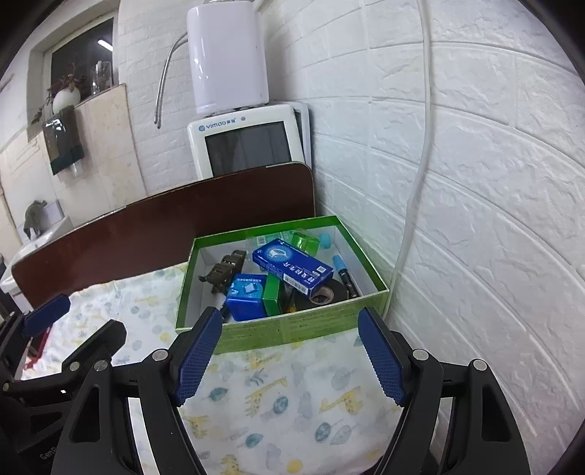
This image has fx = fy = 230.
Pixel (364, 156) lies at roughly 29 cm from the camera.
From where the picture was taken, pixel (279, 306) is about 28 cm away.
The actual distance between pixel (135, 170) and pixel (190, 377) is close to 91 cm.
